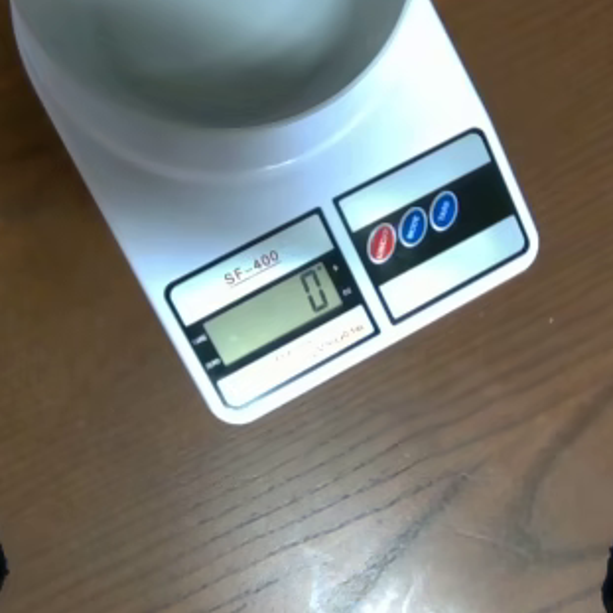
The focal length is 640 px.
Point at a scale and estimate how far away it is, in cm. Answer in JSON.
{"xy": [318, 227], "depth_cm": 24.7}
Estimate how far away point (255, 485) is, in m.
0.26
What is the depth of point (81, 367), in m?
0.26
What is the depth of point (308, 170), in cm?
24.4
